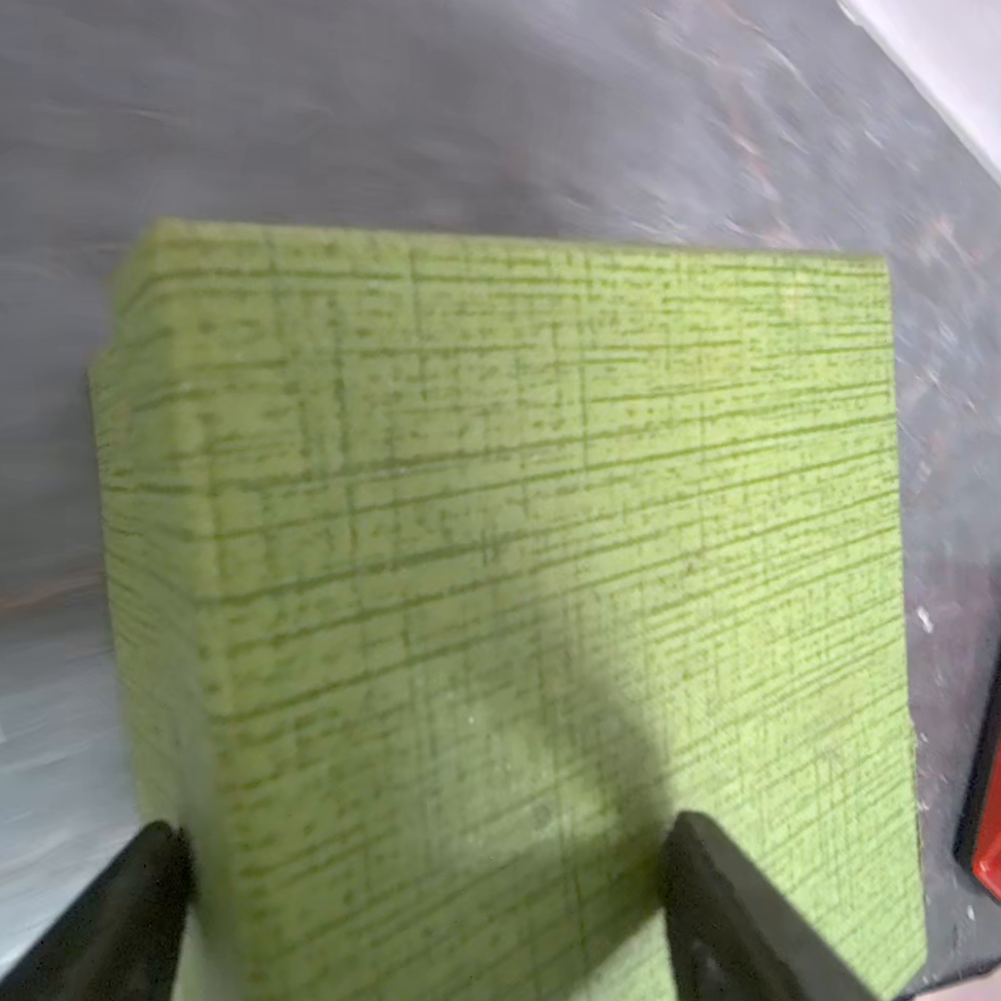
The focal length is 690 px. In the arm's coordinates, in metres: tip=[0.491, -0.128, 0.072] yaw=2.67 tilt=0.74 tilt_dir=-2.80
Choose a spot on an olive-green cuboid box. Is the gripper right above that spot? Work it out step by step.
Olive-green cuboid box: at (505, 487)
Going straight down, the gripper lands at: (418, 870)
Error right in the image ≈ 0.001 m
Error up in the image ≈ 0.049 m
Image right, in the arm's axes = (cos(yaw), sin(yaw)) = (cos(2.67), sin(2.67)) = (-0.891, 0.454)
Image up, in the arm's axes = (-sin(yaw), cos(yaw)) = (-0.454, -0.891)
Move = error right * image right + error up * image up = 0.001 * (-0.891, 0.454) + 0.049 * (-0.454, -0.891) = (-0.023, -0.043) m
Target = tip + move = (0.491, -0.128) + (-0.023, -0.043) = (0.468, -0.171) m
Distance to move = sqrt((-0.023)^2 + (-0.043)^2) = 0.049 m
Lined up (within 0.02 m)? 0.049 >= 0.02, so no
